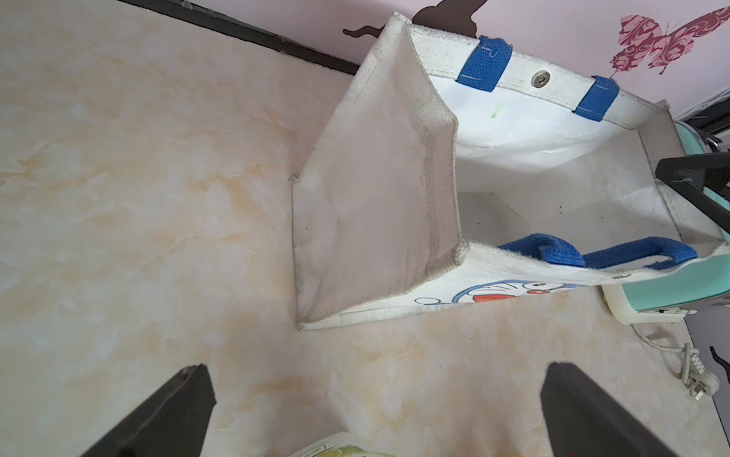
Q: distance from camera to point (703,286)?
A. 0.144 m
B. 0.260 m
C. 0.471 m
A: C
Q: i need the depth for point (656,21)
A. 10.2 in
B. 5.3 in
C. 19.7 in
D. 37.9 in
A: C
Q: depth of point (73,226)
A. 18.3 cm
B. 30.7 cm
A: B
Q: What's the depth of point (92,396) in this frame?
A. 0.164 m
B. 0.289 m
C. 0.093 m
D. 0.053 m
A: B
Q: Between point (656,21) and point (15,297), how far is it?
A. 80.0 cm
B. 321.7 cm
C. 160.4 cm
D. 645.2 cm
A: A
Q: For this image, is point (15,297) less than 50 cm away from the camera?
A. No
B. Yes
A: B
